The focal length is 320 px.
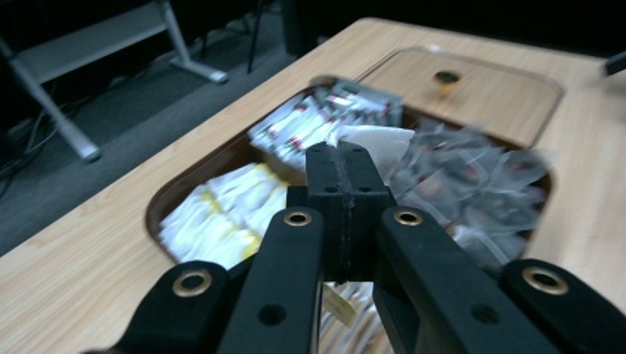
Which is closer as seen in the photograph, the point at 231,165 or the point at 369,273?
the point at 369,273

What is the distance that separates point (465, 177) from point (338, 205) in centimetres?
20.2

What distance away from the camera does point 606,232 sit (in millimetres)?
279

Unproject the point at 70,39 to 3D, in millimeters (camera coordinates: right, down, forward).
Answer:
(-1248, -711, 1632)

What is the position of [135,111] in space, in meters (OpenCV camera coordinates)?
(-0.982, -0.365, 1.757)

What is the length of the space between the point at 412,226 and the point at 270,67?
2.027 meters

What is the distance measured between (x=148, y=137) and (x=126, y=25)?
751mm

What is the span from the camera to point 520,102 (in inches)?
16.40

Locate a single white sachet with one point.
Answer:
(380, 140)

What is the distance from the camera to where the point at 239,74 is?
6.333 feet

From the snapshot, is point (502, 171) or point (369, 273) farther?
point (502, 171)

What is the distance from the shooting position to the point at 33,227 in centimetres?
123.2

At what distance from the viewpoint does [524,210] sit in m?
0.229

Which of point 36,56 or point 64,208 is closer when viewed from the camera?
point 64,208

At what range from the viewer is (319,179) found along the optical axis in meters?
0.095

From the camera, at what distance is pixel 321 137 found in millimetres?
306

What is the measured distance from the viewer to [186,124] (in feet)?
5.333

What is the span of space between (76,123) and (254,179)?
189.2 cm
